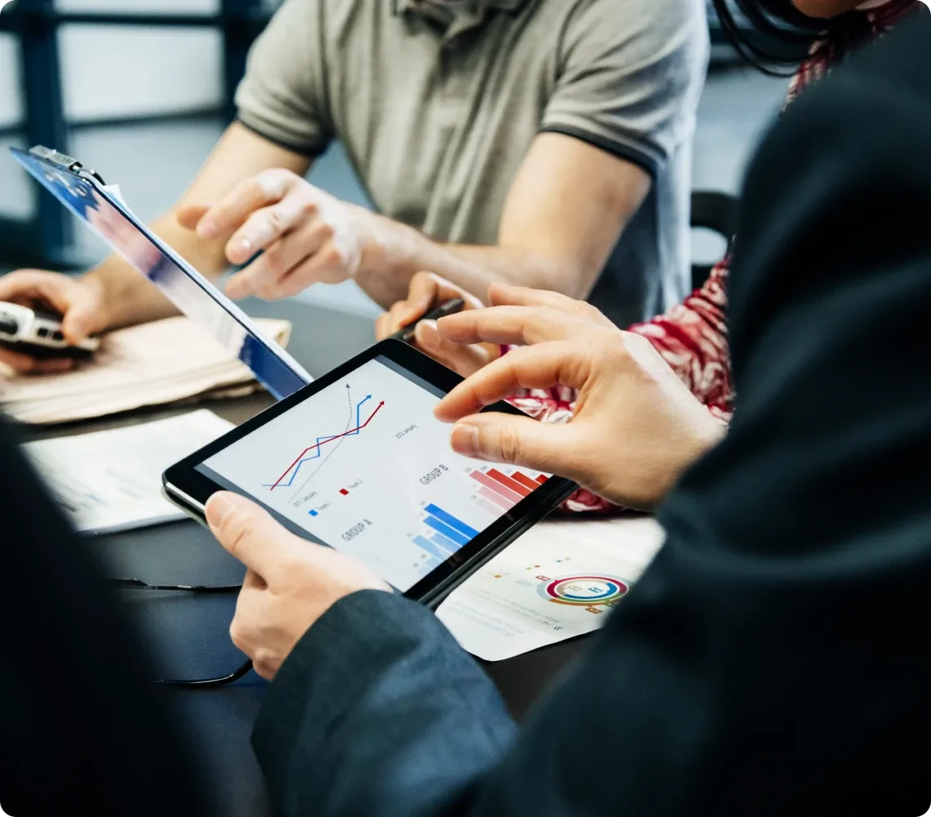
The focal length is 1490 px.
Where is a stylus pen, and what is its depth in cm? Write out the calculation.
Pixel: (430, 317)
Endpoints: (394, 339), (463, 300)
Apparent size = sqrt((463 - 394)**2 + (339 - 300)**2) = 79 px
Real size ~ 5.8 cm
Distance from the camera = focal length * real size / apparent size = 1490 * 5.8 / 79 = 109.4 cm
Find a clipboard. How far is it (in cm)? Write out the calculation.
Pixel: (164, 266)
Endpoints: (11, 149), (298, 390)
Apparent size = sqrt((298 - 11)**2 + (390 - 149)**2) = 375 px
Real size ~ 24.6 cm
Distance from the camera = focal length * real size / apparent size = 1490 * 24.6 / 375 = 97.7 cm
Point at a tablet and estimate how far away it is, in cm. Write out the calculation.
Pixel: (374, 474)
Endpoints: (173, 466), (550, 511)
Apparent size = sqrt((550 - 173)**2 + (511 - 466)**2) = 380 px
Real size ~ 22.0 cm
Distance from the camera = focal length * real size / apparent size = 1490 * 22.0 / 380 = 86.3 cm
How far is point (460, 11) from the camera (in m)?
1.406
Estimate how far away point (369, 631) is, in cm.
71.4
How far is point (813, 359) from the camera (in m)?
0.555
